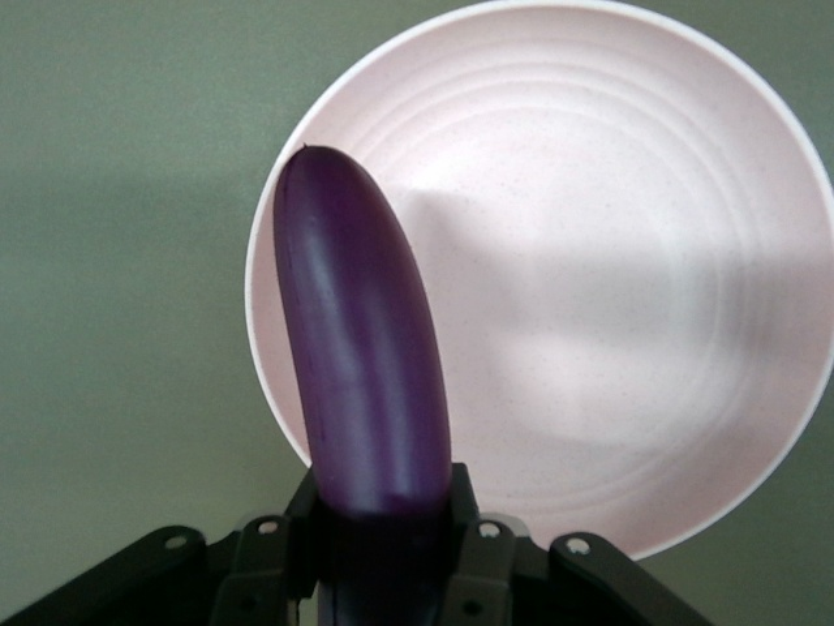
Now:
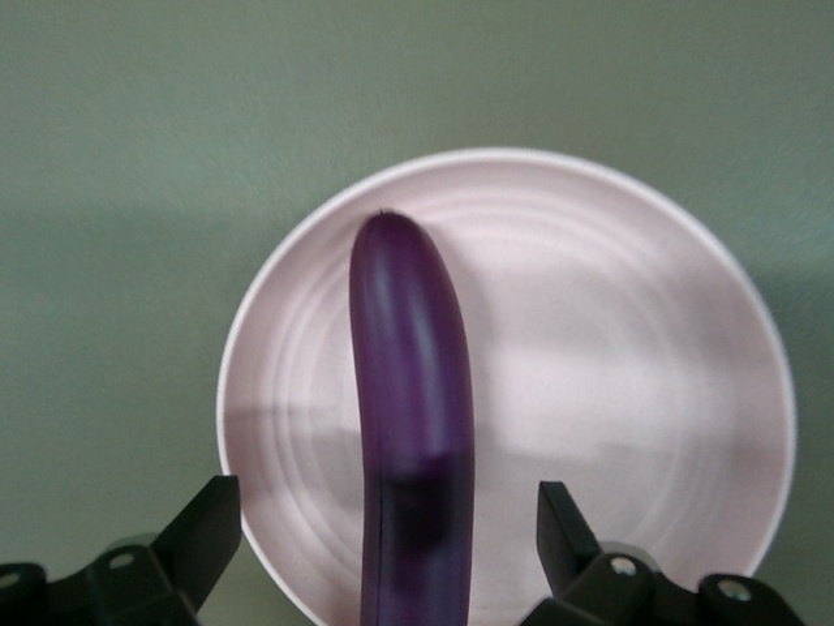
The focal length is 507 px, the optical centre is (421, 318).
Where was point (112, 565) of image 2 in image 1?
on the gripper
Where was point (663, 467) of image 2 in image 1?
[700, 353]
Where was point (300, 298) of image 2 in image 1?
hidden
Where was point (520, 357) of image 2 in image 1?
[557, 237]
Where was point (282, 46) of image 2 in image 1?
out of view
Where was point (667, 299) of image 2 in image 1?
[716, 171]
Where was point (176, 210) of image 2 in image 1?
[203, 80]
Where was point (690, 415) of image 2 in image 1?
[731, 297]
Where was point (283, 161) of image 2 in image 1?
[315, 26]
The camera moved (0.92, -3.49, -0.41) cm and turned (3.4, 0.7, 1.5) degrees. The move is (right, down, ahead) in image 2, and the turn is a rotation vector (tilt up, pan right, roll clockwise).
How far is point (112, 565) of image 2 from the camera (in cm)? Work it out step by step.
Same point in image 1: it moves with the camera, so can't triangulate
Estimated depth ≈ 10.2 cm
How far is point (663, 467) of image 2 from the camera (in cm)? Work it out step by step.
Same point in image 1: (700, 353)
Lens distortion: small
Corrected for the turn = (700, 353) rotated by (-3.4, -0.7, -1.5) degrees = (695, 376)
Shift in y = 376 - 467 = -91 px
Pixels from centre = 376 - 318 = 58 px
Depth = (focal length · move down - pixels from centre · move ahead) / shift = (507 · (-3.49) - 58 · (-0.41)) / (-91) = (-1769.43 - (-23.78)) / (-91) = -1745.65 / (-91) = 19.2 cm
